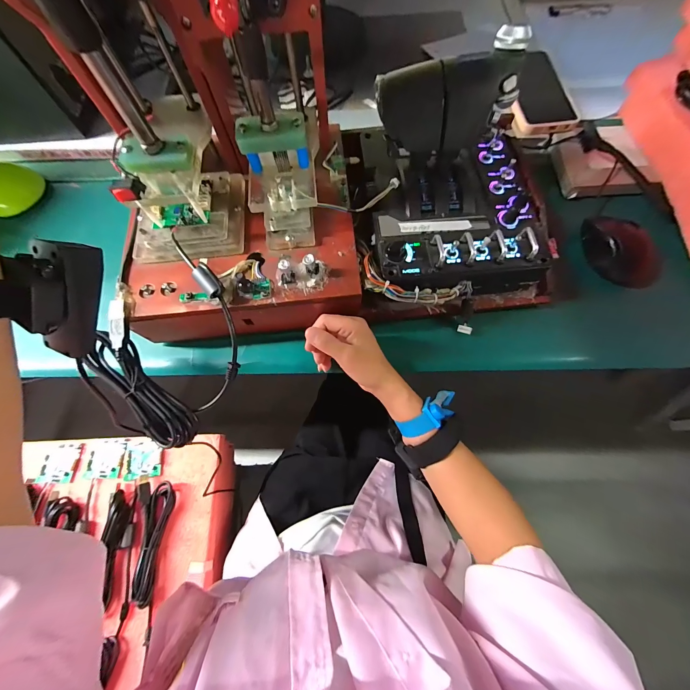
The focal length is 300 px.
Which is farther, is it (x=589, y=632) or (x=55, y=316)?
(x=589, y=632)

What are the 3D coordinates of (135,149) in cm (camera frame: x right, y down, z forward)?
(-18.9, -17.7, 26.9)

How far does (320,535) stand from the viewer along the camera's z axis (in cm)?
38.6

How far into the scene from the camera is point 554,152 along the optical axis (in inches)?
17.37

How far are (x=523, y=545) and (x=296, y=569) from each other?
7.95 inches

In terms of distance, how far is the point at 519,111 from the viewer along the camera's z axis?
0.428 metres

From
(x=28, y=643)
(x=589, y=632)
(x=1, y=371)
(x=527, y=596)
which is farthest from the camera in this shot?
(x=527, y=596)

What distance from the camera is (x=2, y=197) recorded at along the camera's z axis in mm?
437

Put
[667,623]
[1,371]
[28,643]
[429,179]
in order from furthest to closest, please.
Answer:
[667,623] > [429,179] > [1,371] > [28,643]

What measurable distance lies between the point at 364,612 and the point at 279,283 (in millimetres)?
287

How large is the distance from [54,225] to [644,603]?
6.310ft

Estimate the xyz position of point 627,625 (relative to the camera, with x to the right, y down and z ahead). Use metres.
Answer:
(1.018, 1.011, 1.073)

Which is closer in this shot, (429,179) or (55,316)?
(55,316)

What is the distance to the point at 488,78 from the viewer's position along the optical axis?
0.298m

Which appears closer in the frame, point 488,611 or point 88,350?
point 88,350

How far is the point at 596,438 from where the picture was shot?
1.130 meters

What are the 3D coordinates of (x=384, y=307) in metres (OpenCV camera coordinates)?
(0.047, -0.044, 0.352)

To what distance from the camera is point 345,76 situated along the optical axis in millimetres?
507

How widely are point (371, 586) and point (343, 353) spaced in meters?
0.200

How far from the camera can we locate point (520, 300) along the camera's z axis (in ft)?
1.163

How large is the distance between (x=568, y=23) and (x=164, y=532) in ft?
3.579

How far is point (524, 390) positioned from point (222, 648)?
1443mm

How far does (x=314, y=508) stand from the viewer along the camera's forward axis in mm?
473
